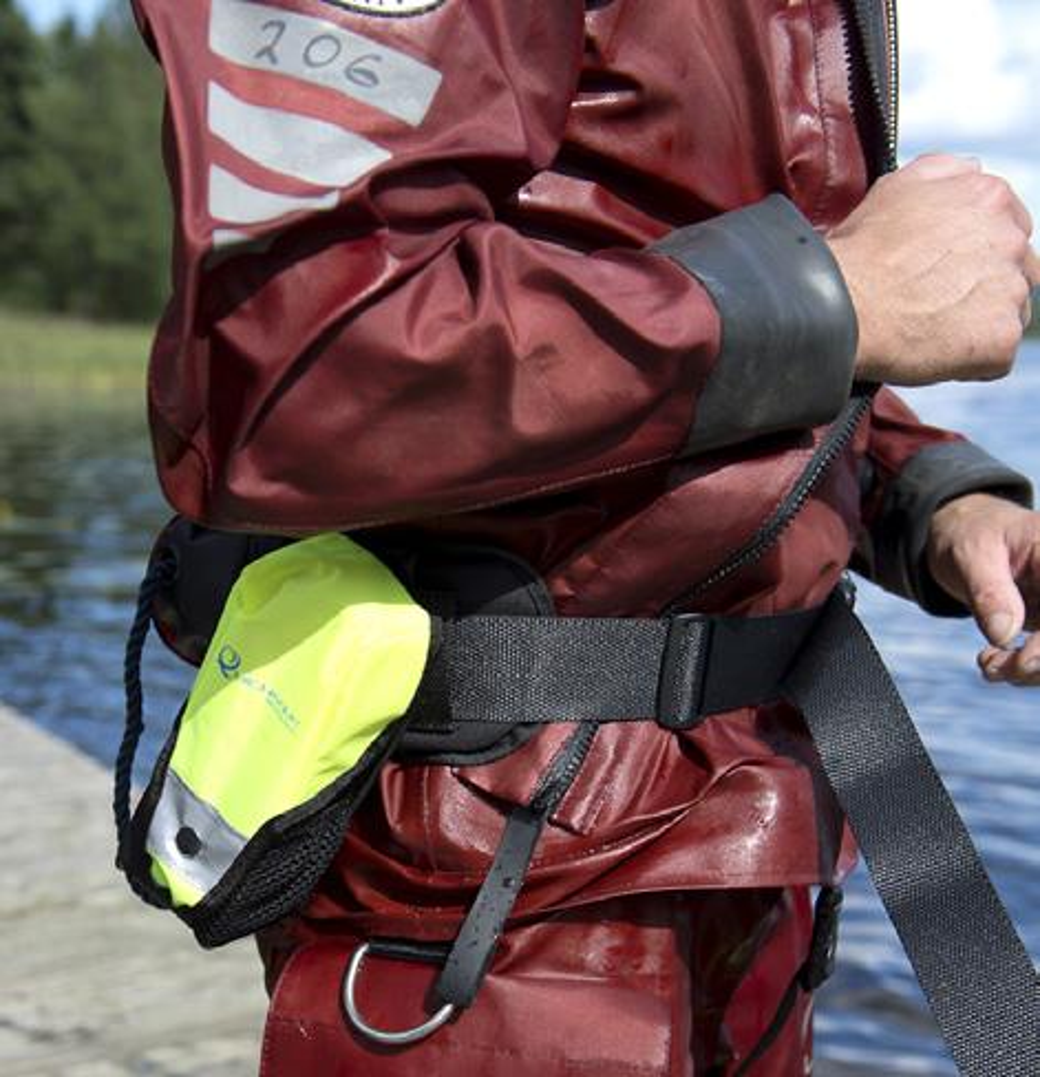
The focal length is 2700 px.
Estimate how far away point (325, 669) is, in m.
1.371
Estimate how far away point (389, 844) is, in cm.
142.4
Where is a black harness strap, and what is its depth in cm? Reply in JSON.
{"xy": [603, 667], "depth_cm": 142.1}
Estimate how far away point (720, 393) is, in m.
1.333
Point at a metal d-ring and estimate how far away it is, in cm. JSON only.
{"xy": [378, 1031], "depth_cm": 139.3}
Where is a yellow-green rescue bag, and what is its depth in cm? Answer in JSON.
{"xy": [277, 738], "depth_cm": 137.2}
